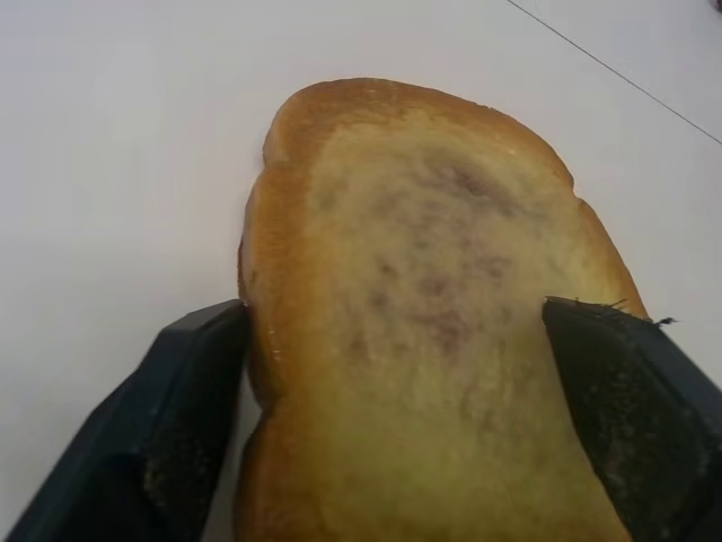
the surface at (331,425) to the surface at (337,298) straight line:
2.3 cm.
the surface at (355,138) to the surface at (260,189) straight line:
2.8 cm.
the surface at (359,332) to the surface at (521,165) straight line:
7.3 cm.
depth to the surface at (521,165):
12.6 cm.
